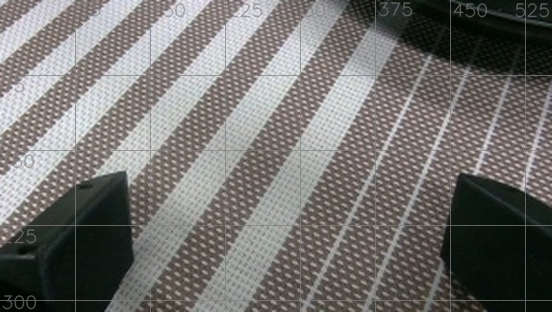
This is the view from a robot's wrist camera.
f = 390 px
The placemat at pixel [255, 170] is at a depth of 0.112 meters.
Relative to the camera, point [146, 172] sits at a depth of 0.110 meters.
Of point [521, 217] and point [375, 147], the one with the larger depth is point [375, 147].
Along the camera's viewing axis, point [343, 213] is 0.106 meters out.
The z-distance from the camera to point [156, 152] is 0.114 meters.
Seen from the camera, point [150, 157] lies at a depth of 0.113 meters.
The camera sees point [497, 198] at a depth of 0.075 meters.
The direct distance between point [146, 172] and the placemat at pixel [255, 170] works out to 0.031 meters.
